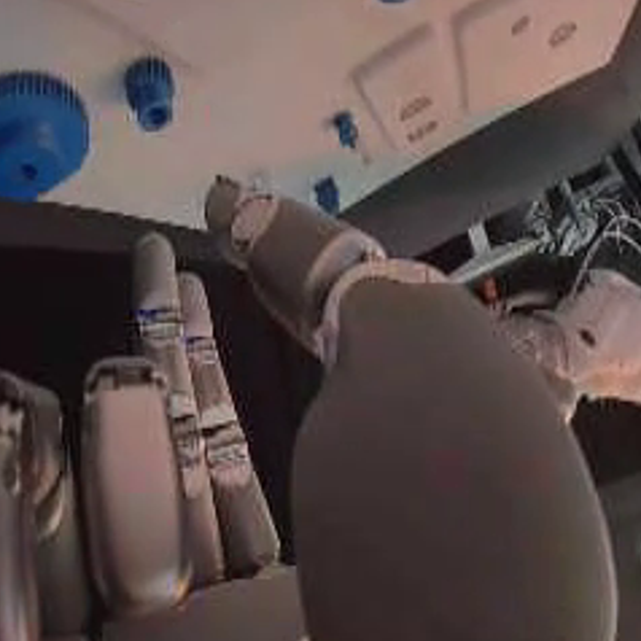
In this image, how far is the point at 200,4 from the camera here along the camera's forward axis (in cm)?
11.7

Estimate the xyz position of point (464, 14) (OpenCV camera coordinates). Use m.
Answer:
(0.084, -0.140, 0.175)

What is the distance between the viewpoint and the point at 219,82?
16.4 cm

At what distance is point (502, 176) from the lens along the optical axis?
461 mm

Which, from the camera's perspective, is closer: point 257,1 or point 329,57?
point 257,1

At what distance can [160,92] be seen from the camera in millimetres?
136

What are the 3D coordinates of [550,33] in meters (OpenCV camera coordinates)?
(0.160, -0.160, 0.198)

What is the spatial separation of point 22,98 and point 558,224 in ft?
5.395

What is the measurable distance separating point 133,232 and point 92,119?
12.5 centimetres

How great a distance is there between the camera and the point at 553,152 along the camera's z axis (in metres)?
0.432

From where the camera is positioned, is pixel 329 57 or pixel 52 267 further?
pixel 52 267

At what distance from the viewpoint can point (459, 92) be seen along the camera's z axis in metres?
0.242

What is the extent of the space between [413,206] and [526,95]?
191 mm

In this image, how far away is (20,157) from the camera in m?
0.115

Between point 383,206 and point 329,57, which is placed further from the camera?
point 383,206

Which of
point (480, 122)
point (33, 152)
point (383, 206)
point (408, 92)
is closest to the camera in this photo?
point (33, 152)

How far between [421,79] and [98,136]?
0.190m

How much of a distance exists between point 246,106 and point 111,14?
9.3 centimetres

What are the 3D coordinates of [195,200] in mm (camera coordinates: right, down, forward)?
(-90, -71, 250)

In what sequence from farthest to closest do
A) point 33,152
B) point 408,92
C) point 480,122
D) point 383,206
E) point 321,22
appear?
point 383,206 > point 480,122 > point 408,92 > point 321,22 > point 33,152

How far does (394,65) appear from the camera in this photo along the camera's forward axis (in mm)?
193

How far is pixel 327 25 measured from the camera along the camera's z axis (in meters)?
0.156

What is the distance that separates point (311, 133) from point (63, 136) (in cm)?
15.7
